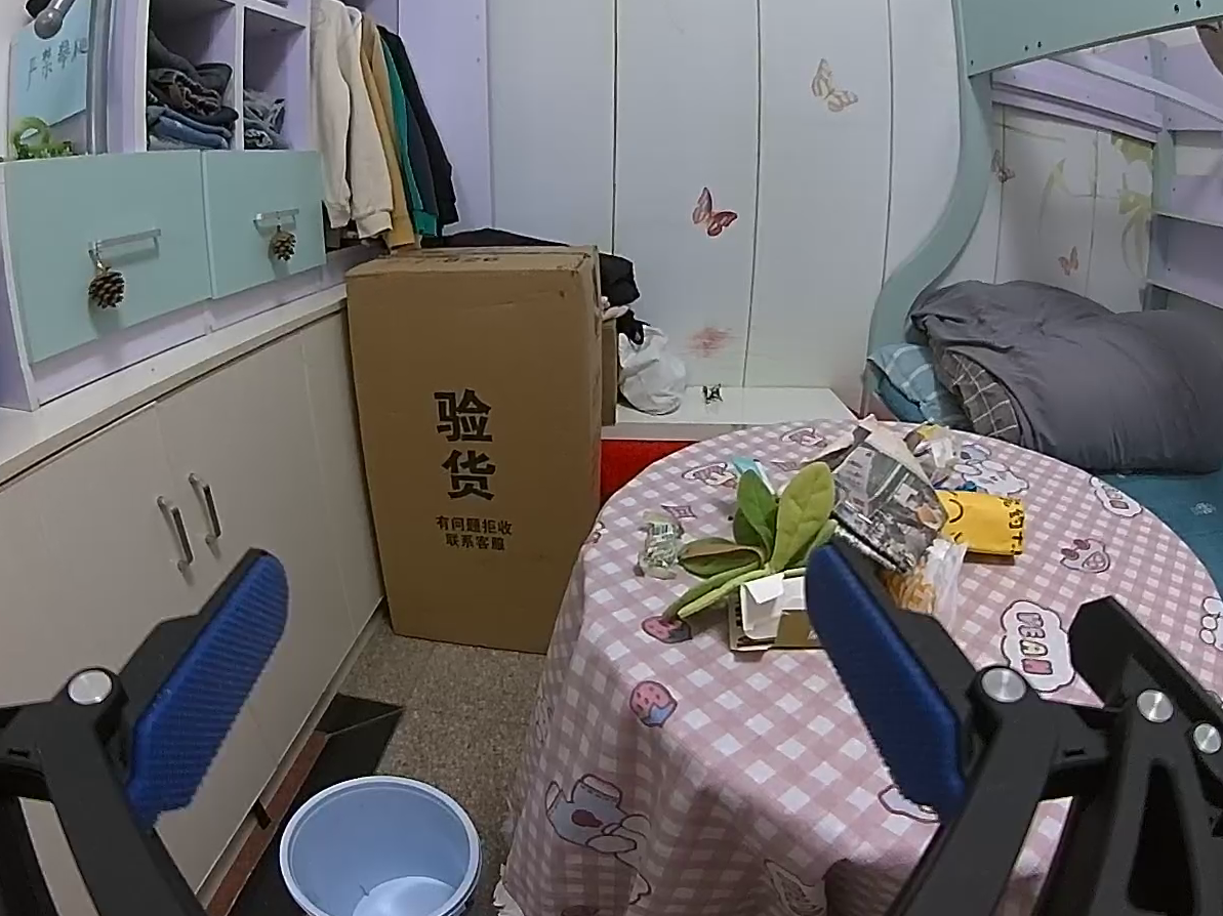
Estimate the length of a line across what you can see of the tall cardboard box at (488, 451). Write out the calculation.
True size: about 45.4 cm
Edges: (365, 458), (599, 445)
Size in pixels = sqrt((599 - 365)^2 + (458 - 445)^2) = 234 px
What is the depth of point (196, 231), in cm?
83.5
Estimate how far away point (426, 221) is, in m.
1.321
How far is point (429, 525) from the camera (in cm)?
122.7
